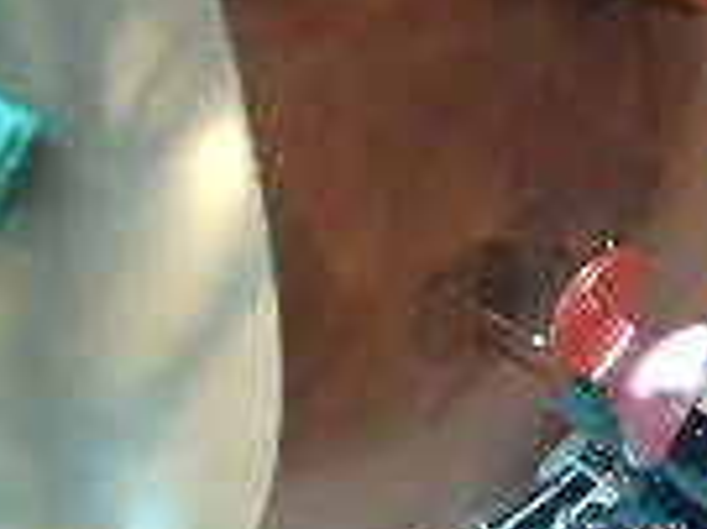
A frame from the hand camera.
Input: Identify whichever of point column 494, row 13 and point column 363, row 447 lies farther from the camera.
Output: point column 363, row 447
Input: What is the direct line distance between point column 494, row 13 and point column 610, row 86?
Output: 0.73 metres
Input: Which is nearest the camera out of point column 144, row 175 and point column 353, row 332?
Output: point column 144, row 175
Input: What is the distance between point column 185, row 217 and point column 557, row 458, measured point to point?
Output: 3.48 metres
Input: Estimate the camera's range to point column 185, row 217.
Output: 0.13 metres
